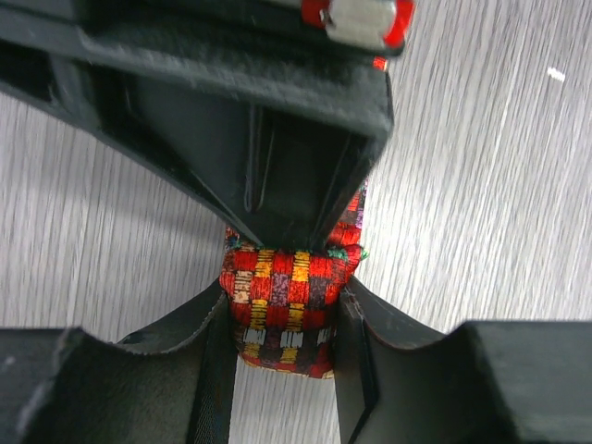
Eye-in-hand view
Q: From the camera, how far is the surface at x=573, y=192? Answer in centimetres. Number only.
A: 16.1
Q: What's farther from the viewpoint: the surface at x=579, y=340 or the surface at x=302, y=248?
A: surface at x=302, y=248
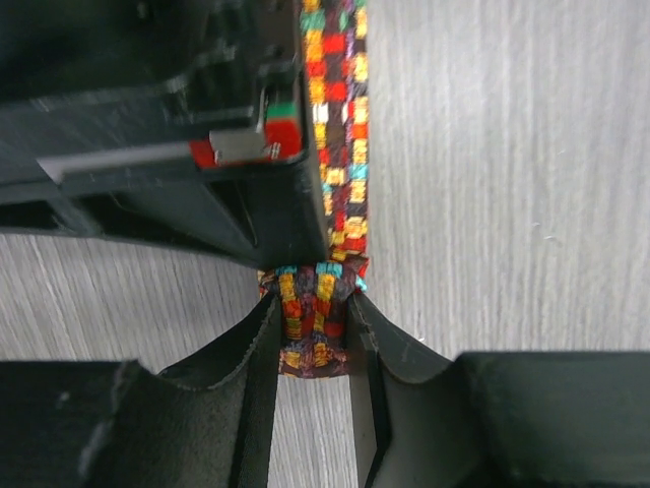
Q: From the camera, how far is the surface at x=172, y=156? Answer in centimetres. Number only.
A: 7.6
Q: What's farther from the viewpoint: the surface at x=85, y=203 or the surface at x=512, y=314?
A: surface at x=512, y=314
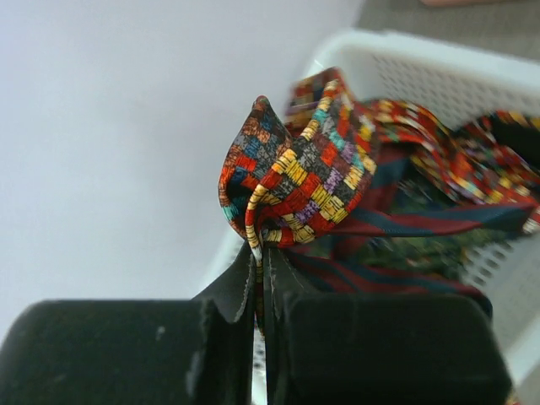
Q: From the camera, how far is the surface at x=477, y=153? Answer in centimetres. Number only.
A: 28.2
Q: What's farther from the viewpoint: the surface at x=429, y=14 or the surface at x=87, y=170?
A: surface at x=429, y=14
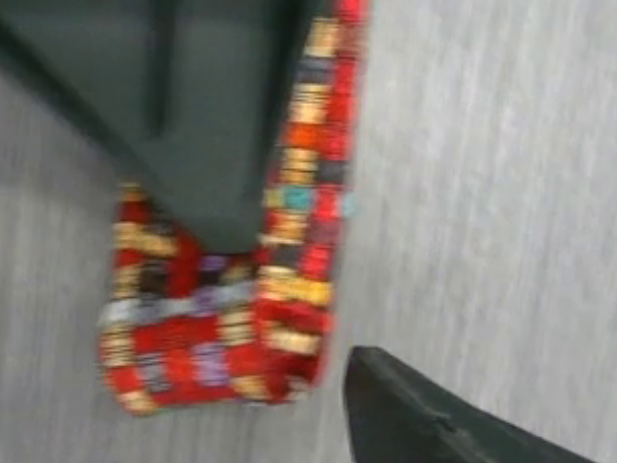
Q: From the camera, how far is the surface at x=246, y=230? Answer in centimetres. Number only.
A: 15.7
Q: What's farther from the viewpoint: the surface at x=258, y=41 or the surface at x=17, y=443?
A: surface at x=17, y=443
